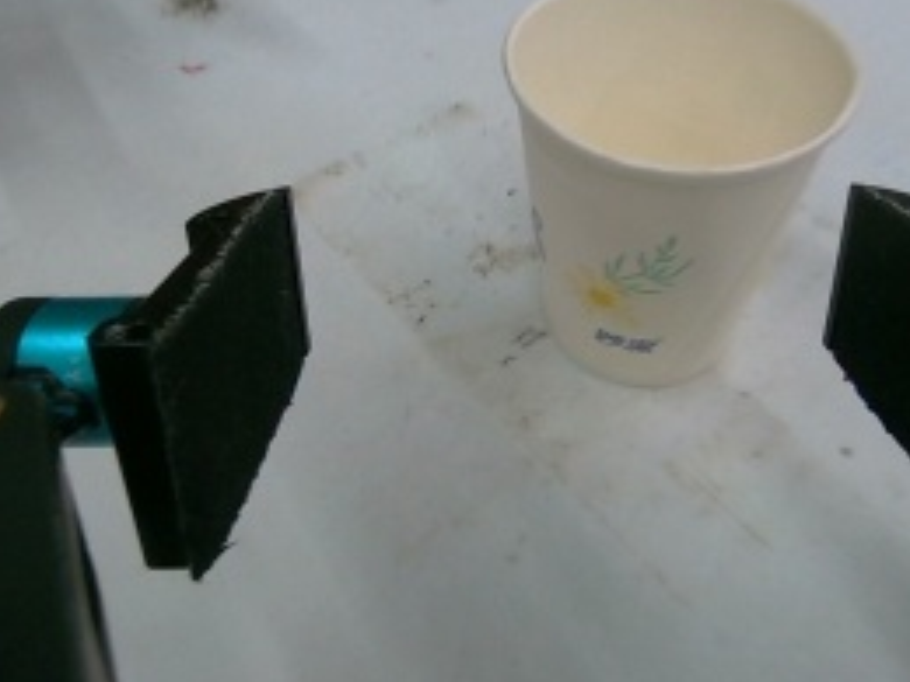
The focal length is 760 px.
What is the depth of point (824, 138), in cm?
13.6
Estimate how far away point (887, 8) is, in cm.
32.1
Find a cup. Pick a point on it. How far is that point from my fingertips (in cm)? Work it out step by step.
Where the fingertips would meet: pixel (566, 319), depth ≈ 11.2 cm
Cup: pixel (680, 75), depth ≈ 18.1 cm
Ahead = object depth - fingertip depth = 18.1 - 11.2 = 6.9 cm
Right of the fingertips ≈ 3.3 cm
Down from the fingertips ≈ -5.4 cm
Distance = √(ahead² + right² + down²) = √(6.9² + 3.3² + (-5.4)²) = 9.4 cm
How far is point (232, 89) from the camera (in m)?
0.29
